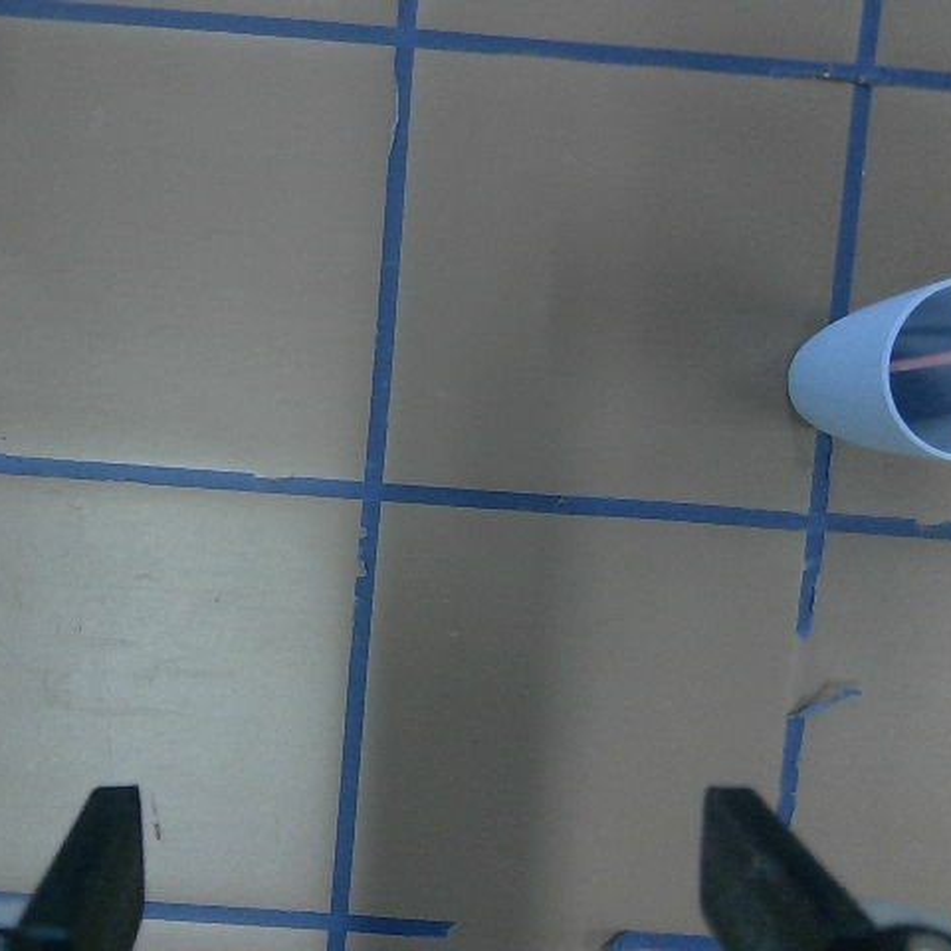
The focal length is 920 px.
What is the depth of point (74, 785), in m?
0.50
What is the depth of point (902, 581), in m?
0.50
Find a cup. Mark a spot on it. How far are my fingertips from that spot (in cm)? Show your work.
Where the fingertips would meet: at (415, 808), depth ≈ 16.0 cm
Cup: at (882, 377), depth ≈ 38.7 cm
Ahead = object depth − fingertip depth = 38.7 − 16.0 = 22.7 cm
Right of the fingertips ≈ 21.5 cm
Down from the fingertips ≈ -10.0 cm
Distance = √(ahead² + right² + down²) = √(22.7² + 21.5² + (-10.0)²) = 32.8 cm
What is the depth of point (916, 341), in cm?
46.8
